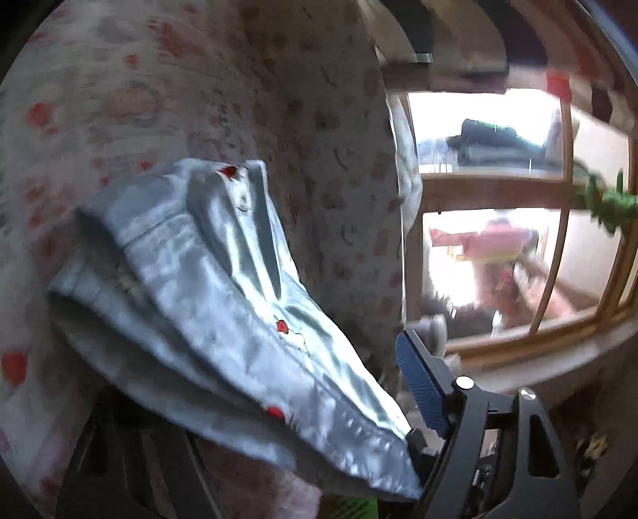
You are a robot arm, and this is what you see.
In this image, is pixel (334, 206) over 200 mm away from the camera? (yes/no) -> Yes.
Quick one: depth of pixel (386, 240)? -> 374 mm.
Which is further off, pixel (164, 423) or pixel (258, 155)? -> Pixel (258, 155).
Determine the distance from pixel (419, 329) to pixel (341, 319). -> 201 mm.
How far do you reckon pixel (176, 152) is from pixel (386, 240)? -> 326 mm.
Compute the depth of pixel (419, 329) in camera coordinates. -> 527 mm.
